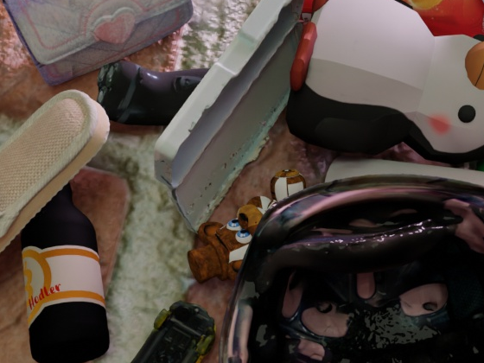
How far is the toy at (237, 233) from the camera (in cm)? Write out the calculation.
Opposite edges: (284, 169), (197, 282)
Actual span ~ 11.2 cm
Span in the image = sqrt((284 - 197)**2 + (282 - 169)**2) = 143 px
Focal length ~ 790 px
Depth = focal length * actual span / span in the image = 790 * 11.2 / 143 = 61.9 cm
